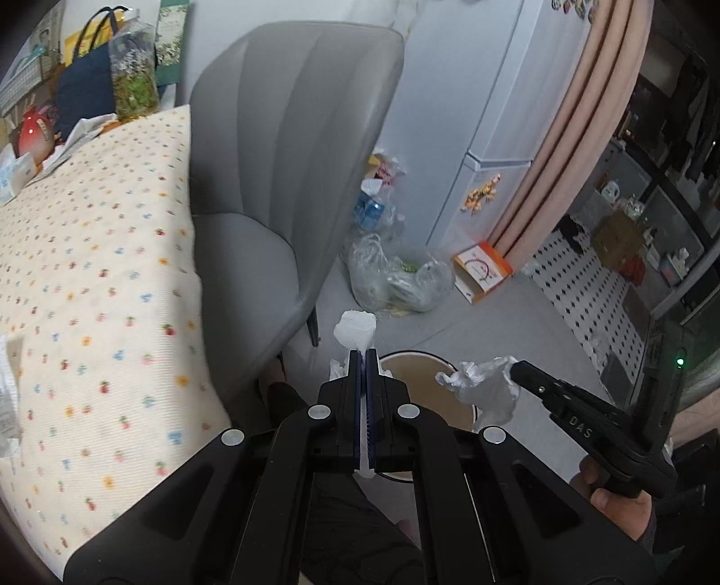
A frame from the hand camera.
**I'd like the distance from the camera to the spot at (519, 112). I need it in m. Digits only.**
0.599

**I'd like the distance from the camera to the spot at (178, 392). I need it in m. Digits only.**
0.115

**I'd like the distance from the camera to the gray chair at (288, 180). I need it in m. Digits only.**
0.491

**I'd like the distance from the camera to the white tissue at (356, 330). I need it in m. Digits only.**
0.136

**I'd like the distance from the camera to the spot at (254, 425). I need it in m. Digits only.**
0.710

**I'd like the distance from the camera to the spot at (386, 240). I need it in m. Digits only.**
1.019

